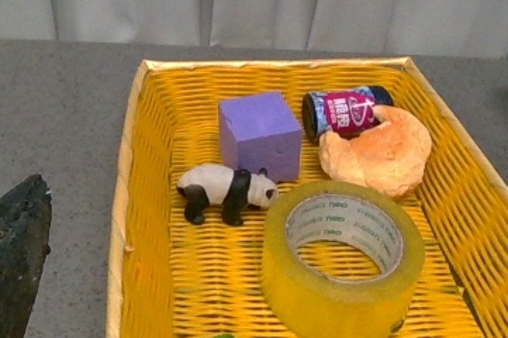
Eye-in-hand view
Q: Dragging the mouse pointer from the panda toy to the tape in this image, which way would it move, right or left? Return JSON.
A: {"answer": "right"}
Q: Listing them left to right as the camera sees them, which should I name first, the panda toy or the tape? Return JSON.
A: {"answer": "the panda toy"}
